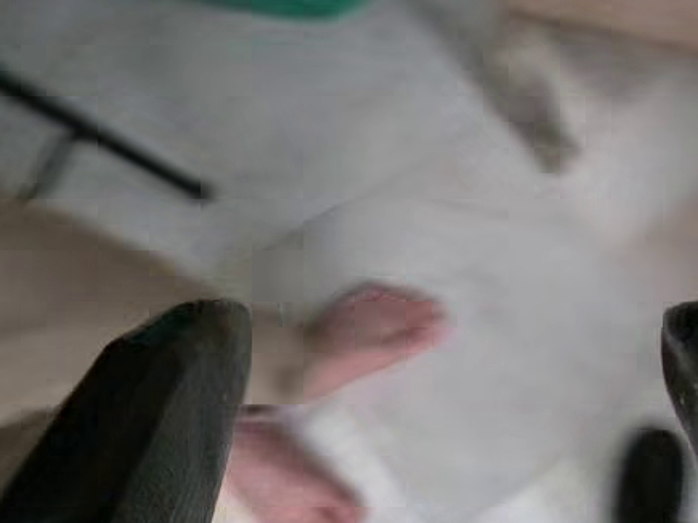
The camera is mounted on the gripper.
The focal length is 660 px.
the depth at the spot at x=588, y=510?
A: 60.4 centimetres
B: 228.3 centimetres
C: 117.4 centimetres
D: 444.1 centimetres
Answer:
A
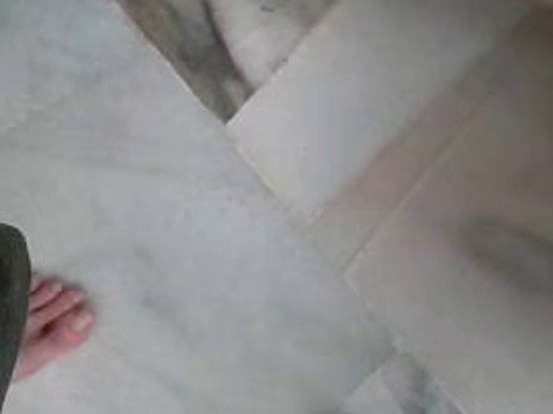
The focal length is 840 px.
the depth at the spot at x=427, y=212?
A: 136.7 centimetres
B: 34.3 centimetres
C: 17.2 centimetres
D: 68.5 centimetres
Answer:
D
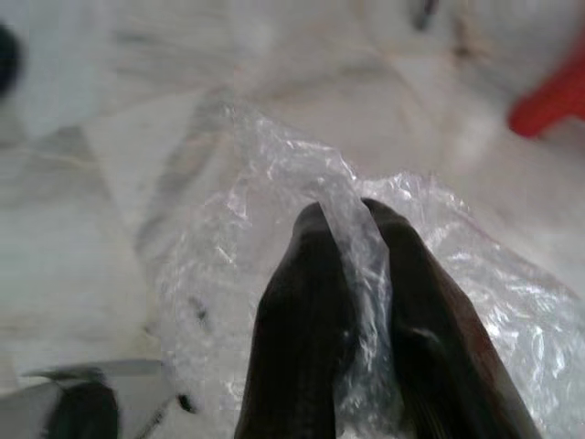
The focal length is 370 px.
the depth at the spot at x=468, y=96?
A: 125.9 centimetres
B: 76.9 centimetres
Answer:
B
